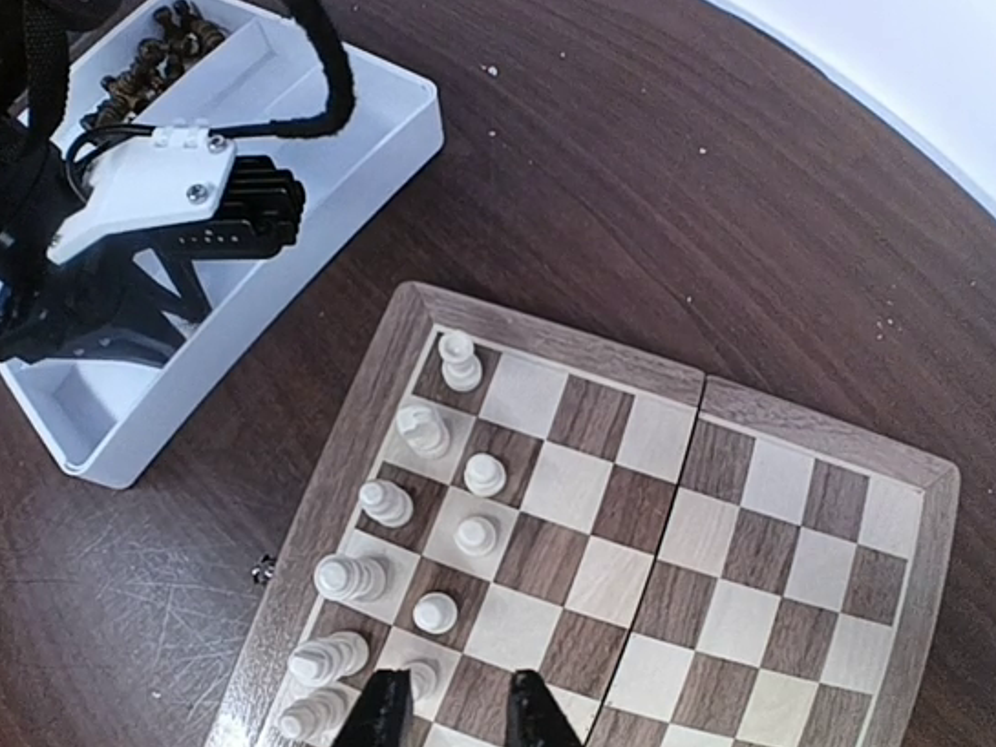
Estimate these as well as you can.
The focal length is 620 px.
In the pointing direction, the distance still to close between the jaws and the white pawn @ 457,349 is 158mm.
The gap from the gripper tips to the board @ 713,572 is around 171mm.
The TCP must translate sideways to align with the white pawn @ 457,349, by 3mm to the right.
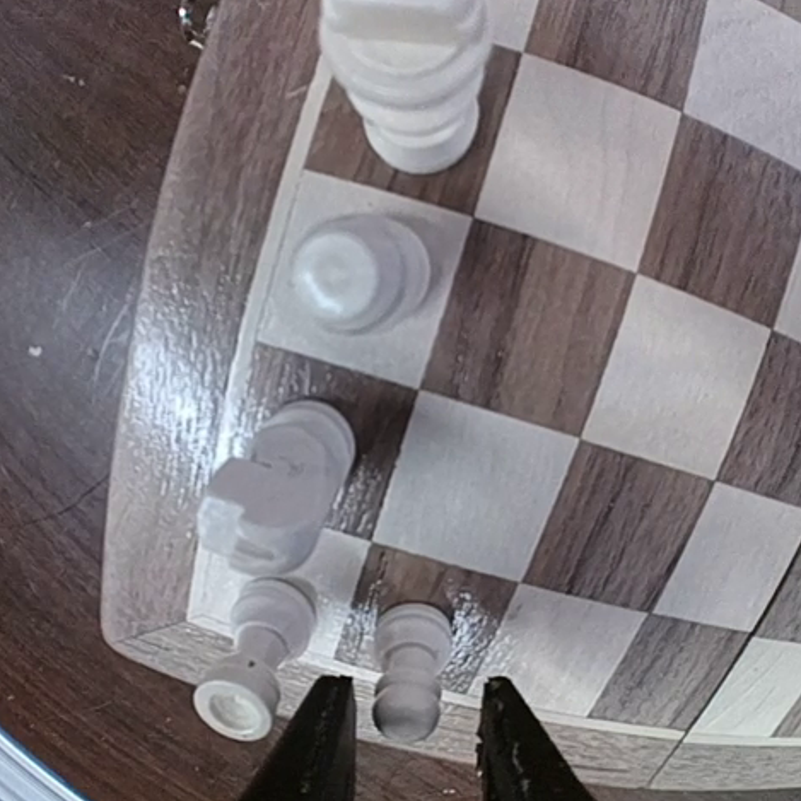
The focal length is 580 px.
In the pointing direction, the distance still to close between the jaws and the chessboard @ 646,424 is 25mm.
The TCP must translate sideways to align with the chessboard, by 42mm to the right.
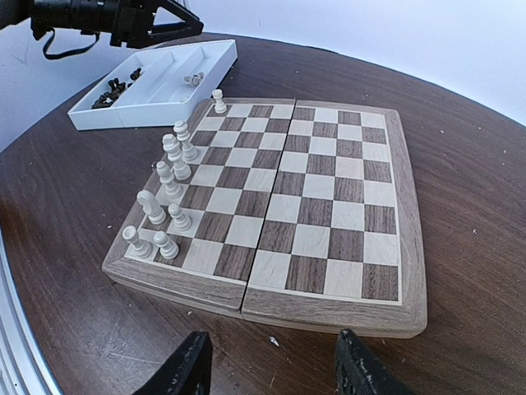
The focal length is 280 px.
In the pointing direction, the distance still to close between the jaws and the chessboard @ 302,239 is 135mm.
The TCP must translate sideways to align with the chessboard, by 27mm to the right.
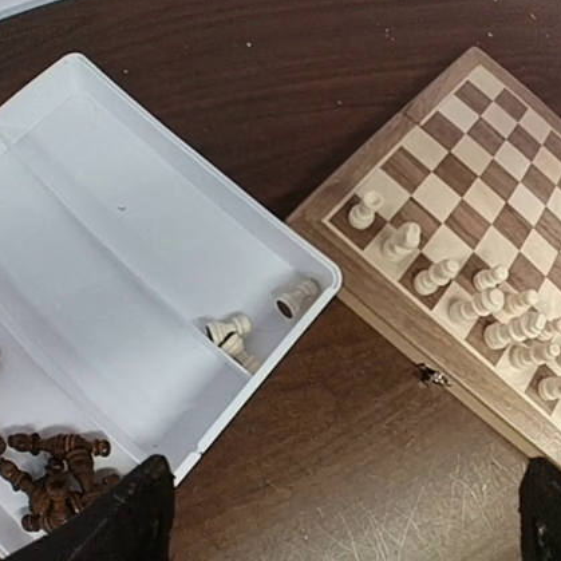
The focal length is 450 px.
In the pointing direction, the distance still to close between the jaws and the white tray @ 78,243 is 185mm.
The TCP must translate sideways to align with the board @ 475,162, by 103mm to the right.
